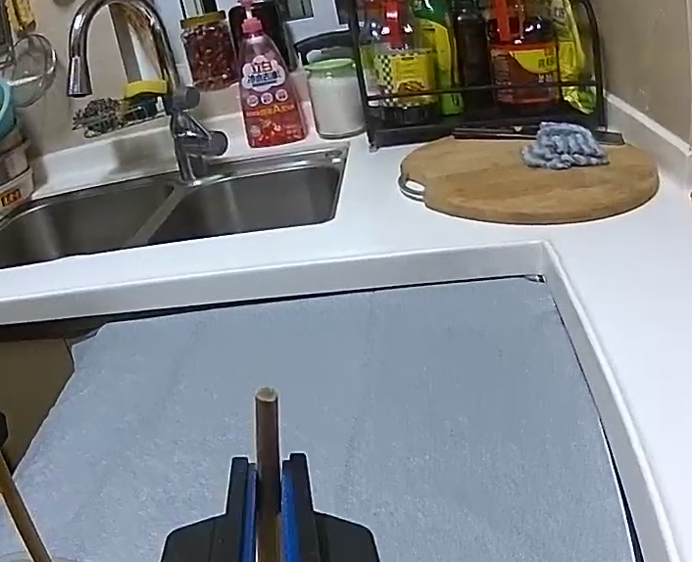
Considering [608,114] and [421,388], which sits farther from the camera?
[608,114]

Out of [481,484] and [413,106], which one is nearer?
[481,484]

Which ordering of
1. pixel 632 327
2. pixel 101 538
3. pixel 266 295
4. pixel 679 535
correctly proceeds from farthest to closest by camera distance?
pixel 266 295, pixel 632 327, pixel 101 538, pixel 679 535

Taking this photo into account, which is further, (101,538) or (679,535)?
(101,538)

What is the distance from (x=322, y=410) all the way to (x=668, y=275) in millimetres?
344

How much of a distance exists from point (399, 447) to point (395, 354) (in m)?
0.117

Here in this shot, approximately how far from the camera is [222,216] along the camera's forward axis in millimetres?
992

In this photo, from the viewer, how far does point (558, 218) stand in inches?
24.78

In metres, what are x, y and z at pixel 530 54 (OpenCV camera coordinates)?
(0.301, -0.362, 0.883)

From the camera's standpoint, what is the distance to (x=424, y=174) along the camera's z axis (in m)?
0.771

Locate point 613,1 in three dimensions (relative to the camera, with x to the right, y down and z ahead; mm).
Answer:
(416, -427, 781)

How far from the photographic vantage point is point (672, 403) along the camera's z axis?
1.193 ft

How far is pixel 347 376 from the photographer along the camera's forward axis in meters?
0.523

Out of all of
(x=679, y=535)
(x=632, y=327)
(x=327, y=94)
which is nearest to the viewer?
(x=679, y=535)

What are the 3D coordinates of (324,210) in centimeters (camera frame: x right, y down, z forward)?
(-3.2, -10.9, 93.6)

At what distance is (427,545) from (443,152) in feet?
1.999

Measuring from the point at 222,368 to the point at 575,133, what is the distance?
1.800 ft

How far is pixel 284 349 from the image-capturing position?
0.575 m

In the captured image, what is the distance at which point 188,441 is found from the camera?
475 mm

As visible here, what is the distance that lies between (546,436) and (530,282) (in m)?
0.216

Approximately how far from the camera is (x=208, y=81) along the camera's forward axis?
1112 mm

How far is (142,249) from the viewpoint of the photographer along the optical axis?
2.454 feet

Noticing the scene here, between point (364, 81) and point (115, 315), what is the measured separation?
1.908ft
